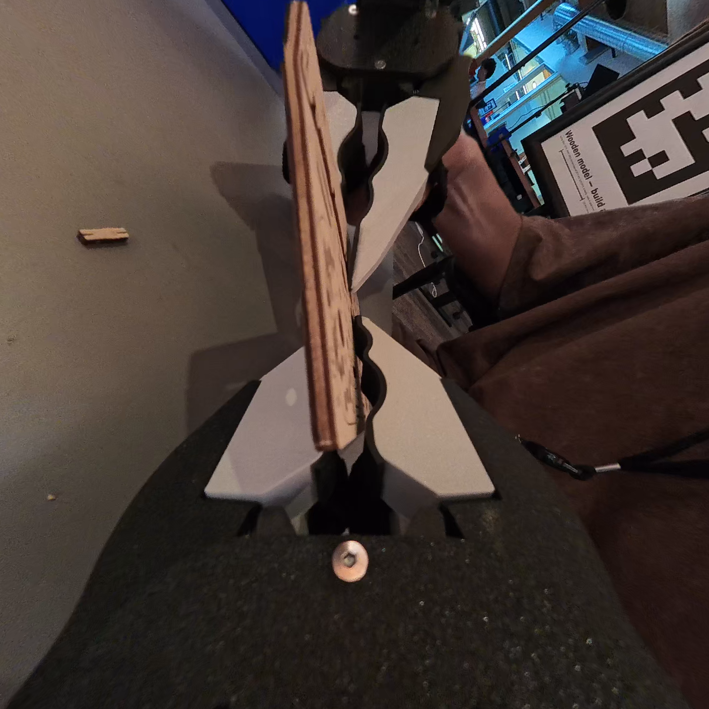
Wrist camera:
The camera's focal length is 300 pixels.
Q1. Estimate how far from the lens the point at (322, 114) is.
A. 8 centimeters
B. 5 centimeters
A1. A

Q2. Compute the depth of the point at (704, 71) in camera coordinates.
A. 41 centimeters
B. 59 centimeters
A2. A

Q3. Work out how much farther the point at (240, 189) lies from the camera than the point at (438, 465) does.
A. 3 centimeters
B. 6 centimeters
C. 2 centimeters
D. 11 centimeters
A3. D

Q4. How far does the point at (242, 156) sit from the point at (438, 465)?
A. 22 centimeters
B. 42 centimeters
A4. A

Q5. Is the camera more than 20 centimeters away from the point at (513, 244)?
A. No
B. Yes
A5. B

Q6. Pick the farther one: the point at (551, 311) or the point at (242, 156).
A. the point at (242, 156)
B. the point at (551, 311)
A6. B

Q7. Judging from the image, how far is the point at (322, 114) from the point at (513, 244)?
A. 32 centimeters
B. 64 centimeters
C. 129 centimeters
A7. A

